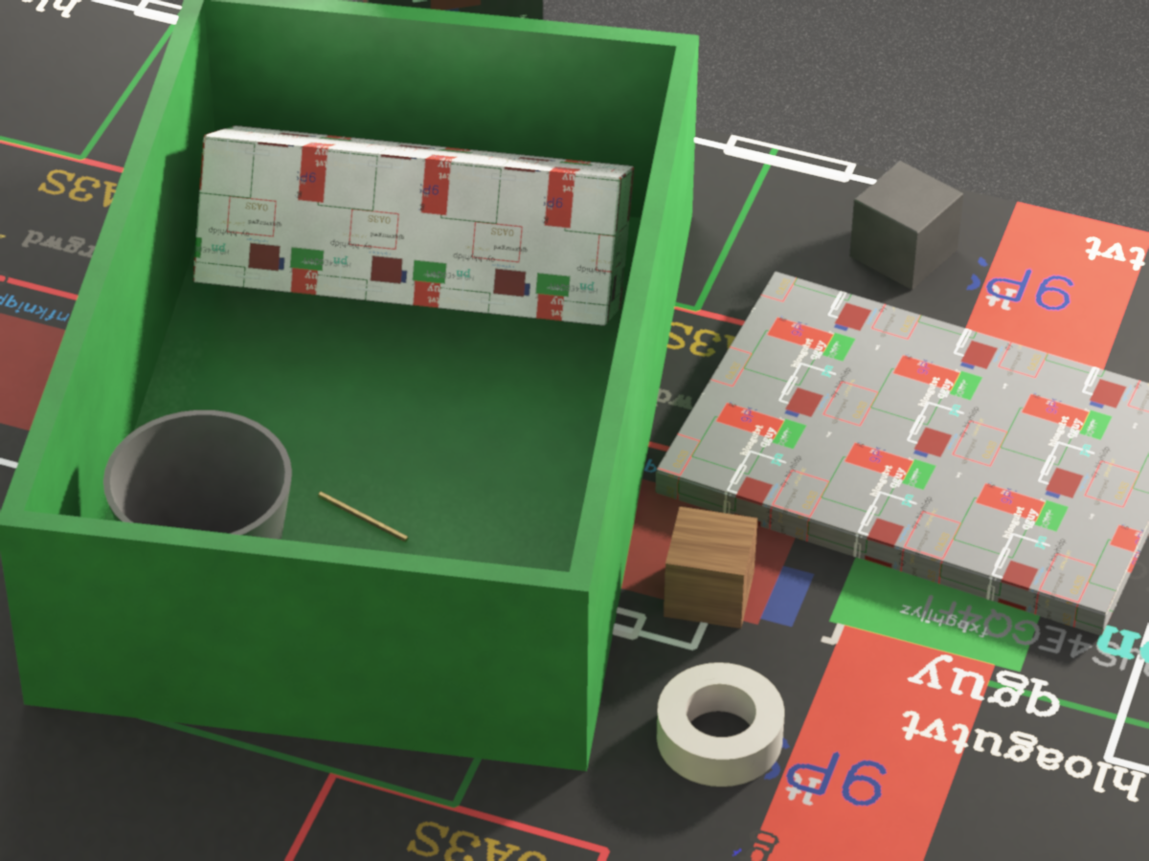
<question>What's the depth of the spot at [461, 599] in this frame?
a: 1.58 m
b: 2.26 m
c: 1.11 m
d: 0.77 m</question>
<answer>a</answer>
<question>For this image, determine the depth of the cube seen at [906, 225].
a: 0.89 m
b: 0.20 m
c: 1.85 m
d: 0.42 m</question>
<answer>c</answer>
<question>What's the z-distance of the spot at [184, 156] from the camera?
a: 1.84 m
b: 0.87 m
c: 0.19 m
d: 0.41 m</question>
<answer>a</answer>
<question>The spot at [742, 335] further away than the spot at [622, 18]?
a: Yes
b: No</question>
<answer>b</answer>
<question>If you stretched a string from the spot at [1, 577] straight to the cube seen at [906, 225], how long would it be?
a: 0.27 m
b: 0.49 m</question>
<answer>b</answer>
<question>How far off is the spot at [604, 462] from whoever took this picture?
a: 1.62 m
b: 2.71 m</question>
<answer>a</answer>
